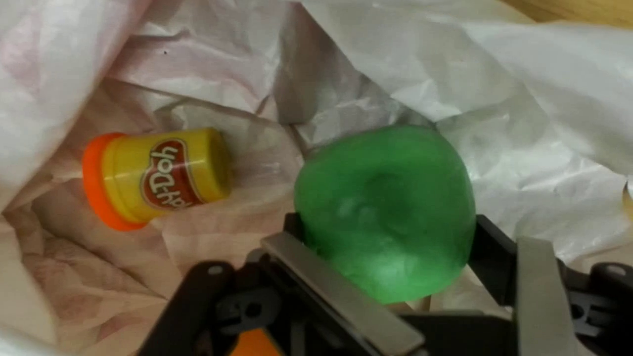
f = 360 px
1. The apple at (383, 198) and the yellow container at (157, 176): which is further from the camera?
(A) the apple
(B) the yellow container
B
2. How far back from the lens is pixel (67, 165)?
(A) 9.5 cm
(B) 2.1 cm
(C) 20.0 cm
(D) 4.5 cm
C
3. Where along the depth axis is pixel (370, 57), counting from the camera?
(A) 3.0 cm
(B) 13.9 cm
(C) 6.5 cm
B
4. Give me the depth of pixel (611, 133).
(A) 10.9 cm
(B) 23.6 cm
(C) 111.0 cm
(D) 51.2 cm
A
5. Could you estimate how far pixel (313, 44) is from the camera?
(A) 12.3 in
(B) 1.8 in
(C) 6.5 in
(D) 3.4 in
C
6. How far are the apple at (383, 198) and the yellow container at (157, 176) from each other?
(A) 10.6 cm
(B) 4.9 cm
A
